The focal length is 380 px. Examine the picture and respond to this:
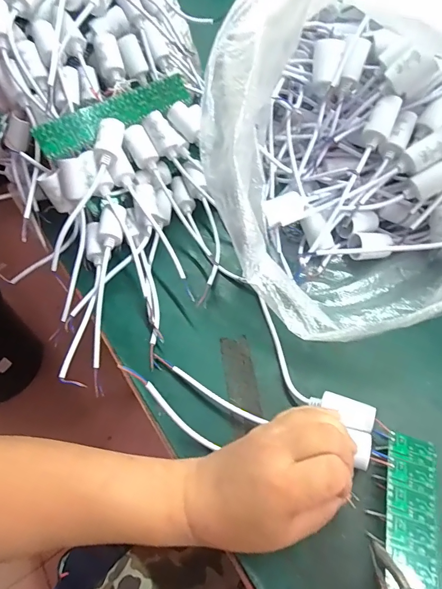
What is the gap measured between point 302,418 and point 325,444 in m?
0.025

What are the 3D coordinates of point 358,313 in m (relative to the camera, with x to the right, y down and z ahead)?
(0.143, 0.020, 0.398)

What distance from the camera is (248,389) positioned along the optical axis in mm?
367

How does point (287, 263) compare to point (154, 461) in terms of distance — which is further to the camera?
point (287, 263)

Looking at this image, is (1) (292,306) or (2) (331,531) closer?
(2) (331,531)

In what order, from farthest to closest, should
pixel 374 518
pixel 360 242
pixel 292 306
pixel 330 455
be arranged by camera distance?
pixel 360 242, pixel 292 306, pixel 374 518, pixel 330 455

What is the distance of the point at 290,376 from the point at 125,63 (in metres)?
0.424

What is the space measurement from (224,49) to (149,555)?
514 millimetres

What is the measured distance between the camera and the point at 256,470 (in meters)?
0.249

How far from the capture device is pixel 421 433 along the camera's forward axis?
1.086 feet

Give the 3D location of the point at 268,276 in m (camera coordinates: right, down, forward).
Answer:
(0.045, -0.017, 0.361)

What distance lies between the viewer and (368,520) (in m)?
0.291

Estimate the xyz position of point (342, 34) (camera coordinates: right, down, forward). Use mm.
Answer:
(130, -279, 409)

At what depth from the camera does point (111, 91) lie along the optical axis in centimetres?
45.6

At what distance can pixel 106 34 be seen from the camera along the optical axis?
457 mm

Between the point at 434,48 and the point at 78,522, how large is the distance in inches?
20.18

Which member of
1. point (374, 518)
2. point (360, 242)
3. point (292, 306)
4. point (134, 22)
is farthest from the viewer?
point (134, 22)

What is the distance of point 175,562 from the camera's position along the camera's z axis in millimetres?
417

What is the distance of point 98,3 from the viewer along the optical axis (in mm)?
446

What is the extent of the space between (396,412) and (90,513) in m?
0.266

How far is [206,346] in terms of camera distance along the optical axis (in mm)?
393

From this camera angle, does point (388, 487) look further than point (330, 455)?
Yes

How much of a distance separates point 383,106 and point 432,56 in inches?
2.27
